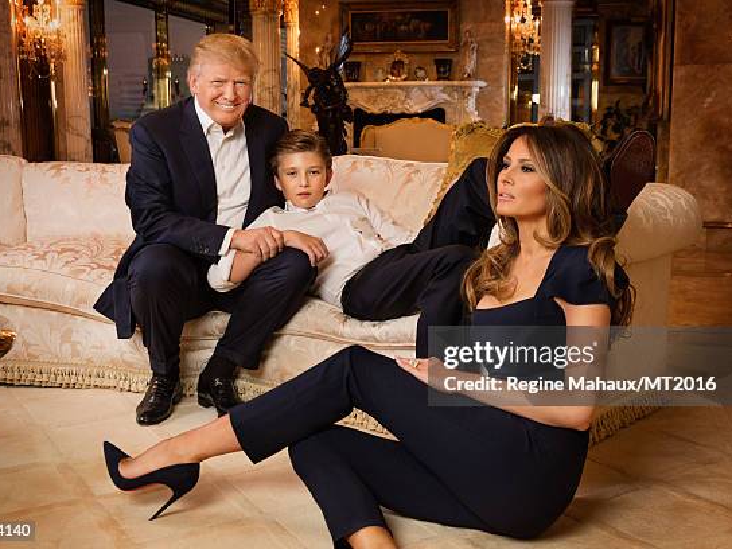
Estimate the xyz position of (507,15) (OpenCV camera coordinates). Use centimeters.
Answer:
(182, -333, 1159)

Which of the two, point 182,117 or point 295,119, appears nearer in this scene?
point 182,117

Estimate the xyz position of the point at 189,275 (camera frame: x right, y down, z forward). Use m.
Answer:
(-0.58, 0.00, 2.93)

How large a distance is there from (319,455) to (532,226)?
0.66 meters

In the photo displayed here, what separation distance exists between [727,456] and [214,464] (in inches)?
56.7

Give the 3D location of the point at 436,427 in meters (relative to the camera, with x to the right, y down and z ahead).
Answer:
(0.14, 0.30, 1.77)

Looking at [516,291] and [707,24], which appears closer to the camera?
[516,291]

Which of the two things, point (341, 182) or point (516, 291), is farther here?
point (341, 182)

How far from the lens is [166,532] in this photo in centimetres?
203

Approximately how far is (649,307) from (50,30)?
286 inches

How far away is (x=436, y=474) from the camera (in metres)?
1.83

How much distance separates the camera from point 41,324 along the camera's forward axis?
333 cm

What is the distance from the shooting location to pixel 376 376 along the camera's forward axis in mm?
1814

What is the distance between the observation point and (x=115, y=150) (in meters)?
10.8

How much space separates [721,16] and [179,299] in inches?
231

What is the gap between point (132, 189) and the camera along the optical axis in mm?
3048

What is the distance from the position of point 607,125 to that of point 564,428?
1106 cm

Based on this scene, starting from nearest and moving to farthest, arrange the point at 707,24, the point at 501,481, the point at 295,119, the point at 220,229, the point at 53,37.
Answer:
the point at 501,481 → the point at 220,229 → the point at 707,24 → the point at 53,37 → the point at 295,119

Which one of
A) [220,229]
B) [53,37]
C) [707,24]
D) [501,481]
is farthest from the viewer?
[53,37]

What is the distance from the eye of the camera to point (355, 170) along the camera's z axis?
3.61 metres

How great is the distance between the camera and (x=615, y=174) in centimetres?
235

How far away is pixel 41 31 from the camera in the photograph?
8459 mm

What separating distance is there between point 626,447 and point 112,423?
5.24 ft
